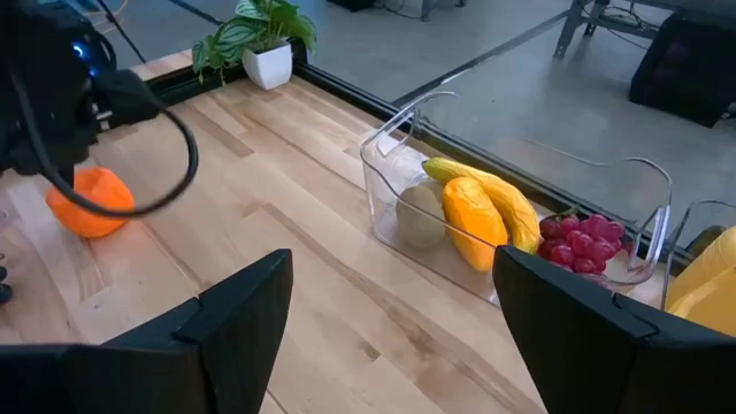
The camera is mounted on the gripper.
Question: Where along the depth axis is the fruit near (518,212), counting from the camera? Use m. Just the number.
Answer: 0.39

Question: Where along the depth axis is the yellow bottle near (702,294), counting from the camera? Use m. Just the number.
Answer: 0.25

Question: How far up or down in the gripper frame must the TCP shift to be aligned with the yellow bottle near (702,294)? Use m. Just the number. Positive means up.
Answer: -0.09

Question: The yellow bottle near (702,294) sits on which side of the fingers, left or right?
Answer: right

Question: Camera view: the fruit near (518,212) left or right of the gripper?
Answer: right

